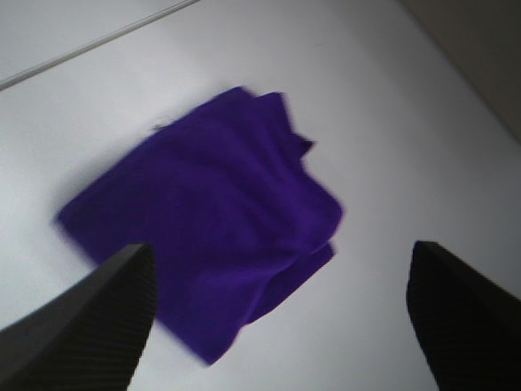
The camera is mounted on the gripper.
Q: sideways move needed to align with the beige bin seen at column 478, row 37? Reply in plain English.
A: Roughly 204 mm to the right for the beige bin seen at column 478, row 37.
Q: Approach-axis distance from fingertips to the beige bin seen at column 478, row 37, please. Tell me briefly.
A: Close to 354 mm.
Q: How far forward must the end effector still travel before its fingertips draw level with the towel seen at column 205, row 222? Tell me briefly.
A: 164 mm in the pointing direction.
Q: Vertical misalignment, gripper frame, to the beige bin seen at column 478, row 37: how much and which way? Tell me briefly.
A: Around 29 mm up, I think.
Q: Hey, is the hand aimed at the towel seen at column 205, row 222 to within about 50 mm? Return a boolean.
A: False
